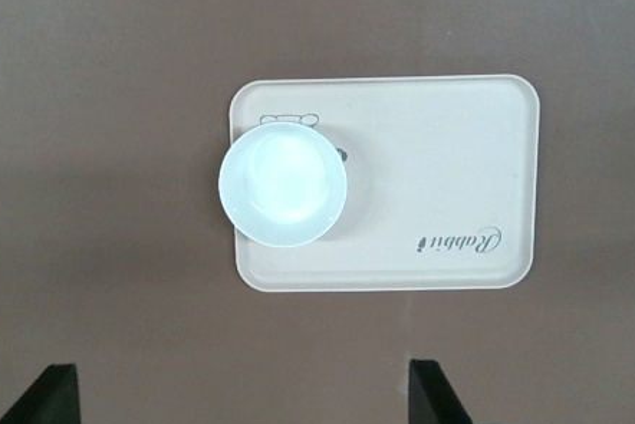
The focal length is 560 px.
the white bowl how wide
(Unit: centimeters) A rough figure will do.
12 cm
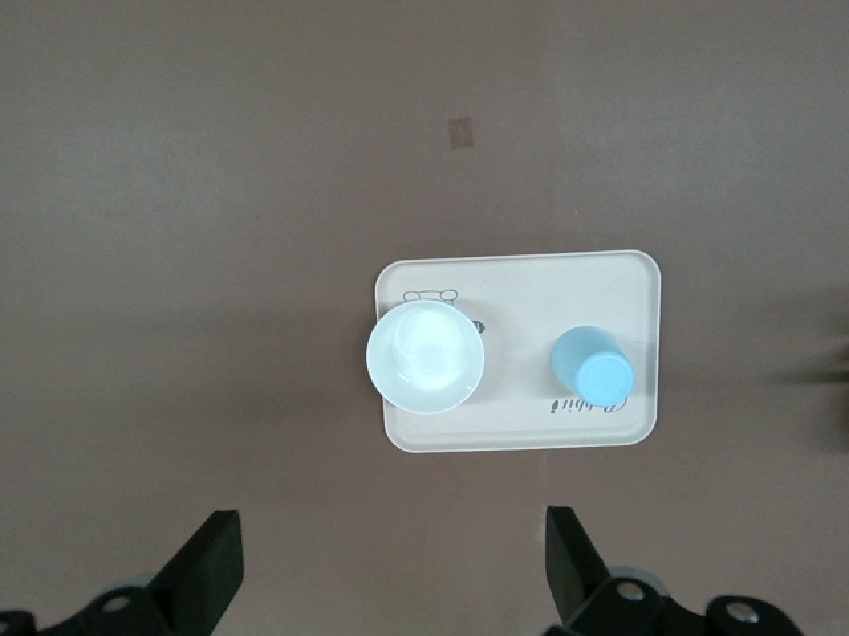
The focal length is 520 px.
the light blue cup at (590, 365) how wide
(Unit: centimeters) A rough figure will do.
6 cm
